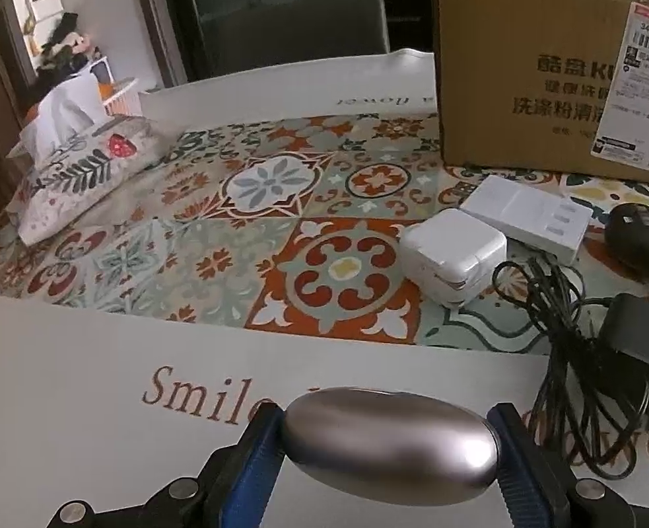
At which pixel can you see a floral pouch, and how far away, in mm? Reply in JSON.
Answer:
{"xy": [80, 176], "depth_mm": 377}

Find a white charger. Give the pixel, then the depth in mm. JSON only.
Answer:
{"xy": [452, 254], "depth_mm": 189}

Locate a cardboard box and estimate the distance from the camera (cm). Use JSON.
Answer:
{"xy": [581, 77], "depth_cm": 21.0}

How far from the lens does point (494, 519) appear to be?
0.12m

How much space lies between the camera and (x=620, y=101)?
208 millimetres

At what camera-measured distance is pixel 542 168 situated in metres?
0.27

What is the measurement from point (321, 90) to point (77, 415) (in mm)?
470

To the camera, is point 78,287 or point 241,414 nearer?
point 241,414

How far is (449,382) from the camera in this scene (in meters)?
0.17

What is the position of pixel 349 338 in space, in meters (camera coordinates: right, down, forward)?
(0.012, 0.037, 0.202)

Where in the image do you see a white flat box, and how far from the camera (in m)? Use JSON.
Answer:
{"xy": [529, 215], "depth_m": 0.218}

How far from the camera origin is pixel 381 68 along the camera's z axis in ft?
1.85

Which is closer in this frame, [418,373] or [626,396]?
[626,396]

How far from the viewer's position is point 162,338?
0.757 ft

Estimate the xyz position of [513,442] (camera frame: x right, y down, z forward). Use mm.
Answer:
(45, 43, 83)

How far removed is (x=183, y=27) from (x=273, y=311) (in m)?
1.91

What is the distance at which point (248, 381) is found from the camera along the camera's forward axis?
0.20m

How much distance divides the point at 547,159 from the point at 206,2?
6.014ft

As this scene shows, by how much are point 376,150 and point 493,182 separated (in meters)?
0.13

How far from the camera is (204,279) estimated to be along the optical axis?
0.26 m

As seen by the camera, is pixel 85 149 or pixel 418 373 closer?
pixel 418 373
